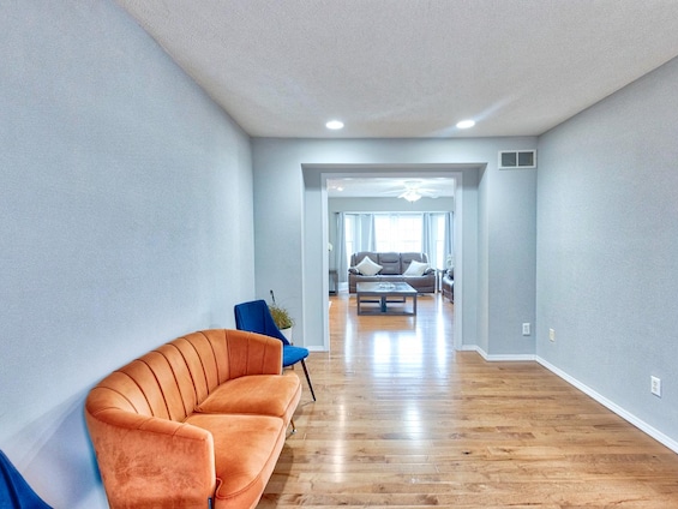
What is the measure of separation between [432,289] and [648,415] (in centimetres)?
570

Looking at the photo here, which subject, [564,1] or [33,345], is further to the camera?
[564,1]

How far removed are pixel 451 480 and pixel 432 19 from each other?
2507 millimetres

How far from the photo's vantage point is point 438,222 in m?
9.26

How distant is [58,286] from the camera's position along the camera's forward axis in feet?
4.10

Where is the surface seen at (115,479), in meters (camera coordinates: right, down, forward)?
(-0.85, 0.86, 1.27)

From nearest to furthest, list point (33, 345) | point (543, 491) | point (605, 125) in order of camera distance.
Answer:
point (33, 345) < point (543, 491) < point (605, 125)

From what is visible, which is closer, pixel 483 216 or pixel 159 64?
pixel 159 64

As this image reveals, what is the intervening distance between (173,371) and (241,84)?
1973 mm

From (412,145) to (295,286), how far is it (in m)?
2.06

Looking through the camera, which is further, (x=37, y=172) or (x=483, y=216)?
(x=483, y=216)

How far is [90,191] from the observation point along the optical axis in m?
1.41

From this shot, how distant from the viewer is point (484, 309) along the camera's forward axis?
12.5 ft

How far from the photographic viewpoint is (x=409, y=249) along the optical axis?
939 cm

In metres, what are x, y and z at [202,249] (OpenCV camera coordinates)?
(-1.00, -0.04, 2.44)

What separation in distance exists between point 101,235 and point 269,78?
1.54 m

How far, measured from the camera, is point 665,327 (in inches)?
82.9

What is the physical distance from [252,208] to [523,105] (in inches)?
110

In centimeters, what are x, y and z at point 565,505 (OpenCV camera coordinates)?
(116, 129, 166)

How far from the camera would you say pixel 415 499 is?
67.8 inches

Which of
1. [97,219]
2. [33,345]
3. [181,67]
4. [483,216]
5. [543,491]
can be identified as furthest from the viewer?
[483,216]

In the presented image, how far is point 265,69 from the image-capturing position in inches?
86.5

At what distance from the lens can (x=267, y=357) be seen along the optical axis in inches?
90.1
